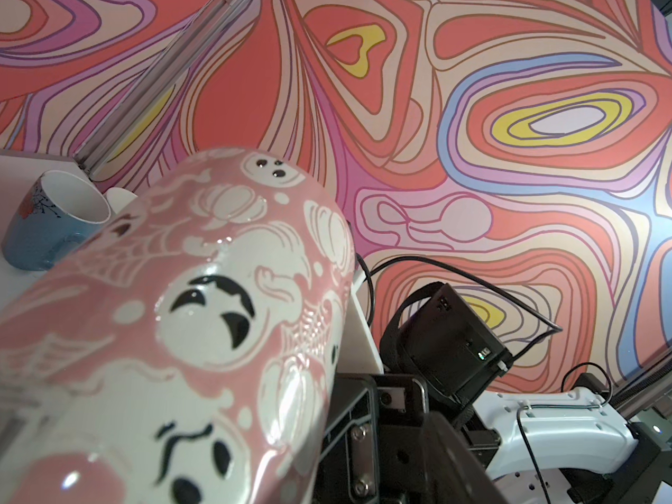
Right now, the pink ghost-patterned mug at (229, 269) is 0.05 m from the gripper tips.
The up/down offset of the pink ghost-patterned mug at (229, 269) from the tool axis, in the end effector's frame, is 0.04 m up.
